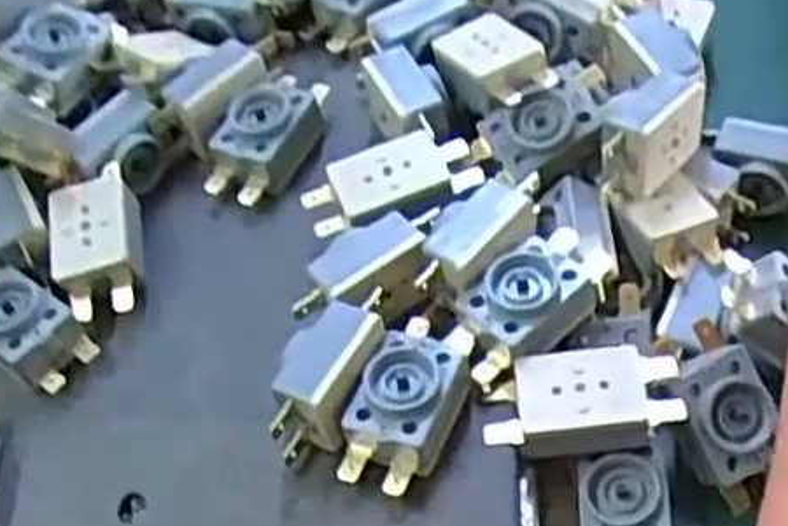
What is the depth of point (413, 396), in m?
0.32
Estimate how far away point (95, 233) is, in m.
0.38
